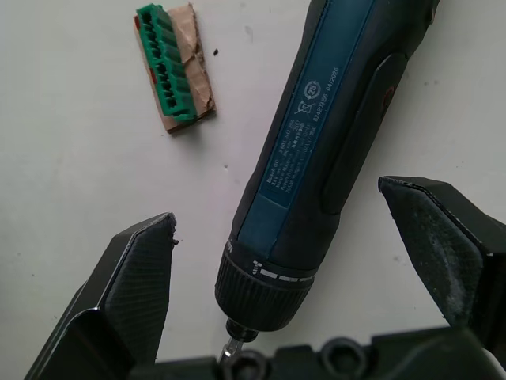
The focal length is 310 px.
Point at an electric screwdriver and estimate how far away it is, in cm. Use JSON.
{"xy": [359, 43], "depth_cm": 9.5}
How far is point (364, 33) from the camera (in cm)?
9.4
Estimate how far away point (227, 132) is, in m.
0.14
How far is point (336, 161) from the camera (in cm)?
10.3
